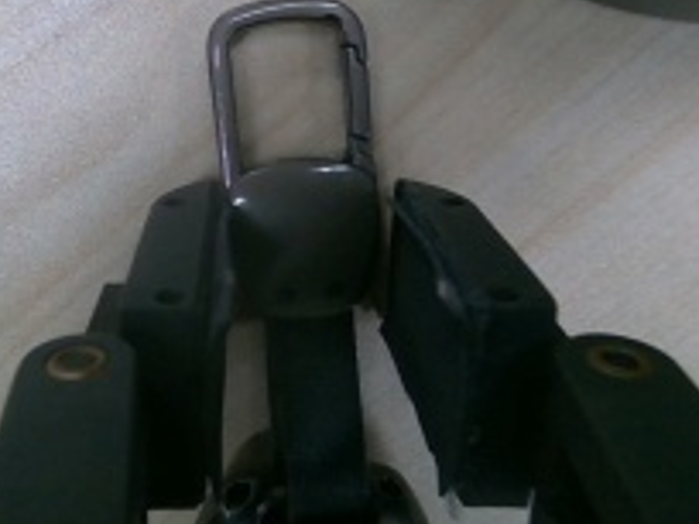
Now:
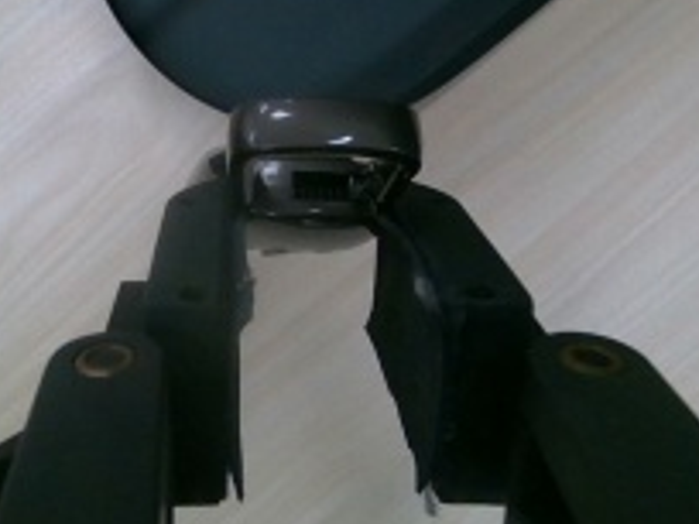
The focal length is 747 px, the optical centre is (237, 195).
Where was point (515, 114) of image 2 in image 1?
out of view
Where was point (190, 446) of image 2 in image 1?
on the gripper
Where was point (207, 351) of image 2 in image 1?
on the gripper
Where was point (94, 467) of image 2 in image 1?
on the gripper
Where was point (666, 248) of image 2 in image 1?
out of view
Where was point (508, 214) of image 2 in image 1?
out of view
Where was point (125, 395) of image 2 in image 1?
on the gripper
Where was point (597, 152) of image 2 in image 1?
out of view
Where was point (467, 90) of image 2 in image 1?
out of view
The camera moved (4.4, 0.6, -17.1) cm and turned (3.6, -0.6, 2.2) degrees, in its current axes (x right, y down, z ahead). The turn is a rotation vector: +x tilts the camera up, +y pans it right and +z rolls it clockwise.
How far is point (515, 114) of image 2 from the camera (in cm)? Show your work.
Match in image 1: out of view, so can't triangulate
Depth: about 27.9 cm
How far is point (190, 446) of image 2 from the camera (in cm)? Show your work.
Match in image 1: it moves with the camera, so can't triangulate
Depth: about 7.8 cm
